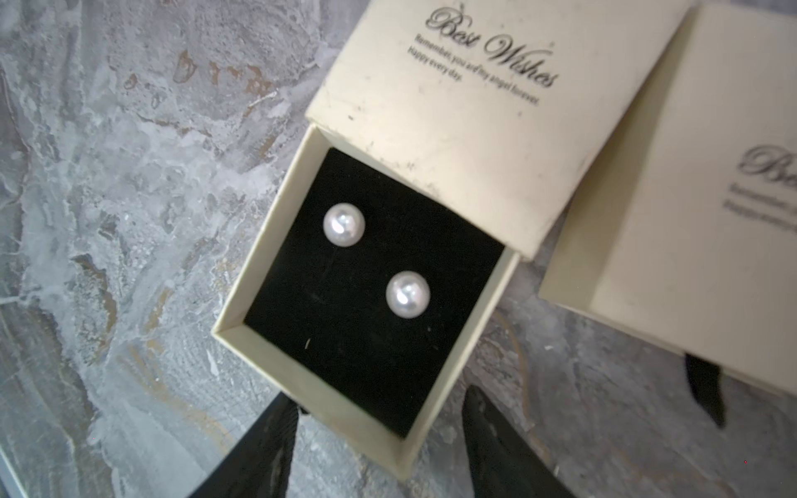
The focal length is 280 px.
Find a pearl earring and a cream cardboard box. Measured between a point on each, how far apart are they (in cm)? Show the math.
Pearl earring: pixel (344, 222), depth ≈ 9.7 cm
Cream cardboard box: pixel (469, 106), depth ≈ 8.2 cm
Difference across the image ≈ 4.9 cm
Depth difference = 9.7 − 8.2 = 1.5 cm
Straight-line distance = √(difference across the image² + depth difference²) = √(4.9² + 1.5²) = 5.1 cm
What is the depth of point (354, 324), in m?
0.099
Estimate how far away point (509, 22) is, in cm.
8.2
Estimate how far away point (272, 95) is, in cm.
13.3
